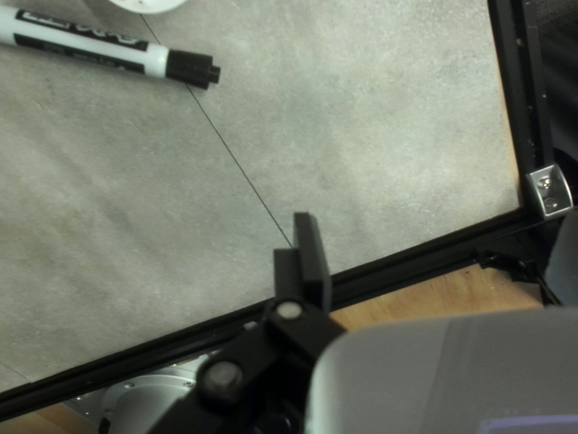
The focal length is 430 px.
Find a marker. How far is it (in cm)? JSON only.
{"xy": [83, 42], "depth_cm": 20.7}
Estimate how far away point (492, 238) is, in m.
0.29
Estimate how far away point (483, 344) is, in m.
0.08
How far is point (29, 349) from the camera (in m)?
0.36
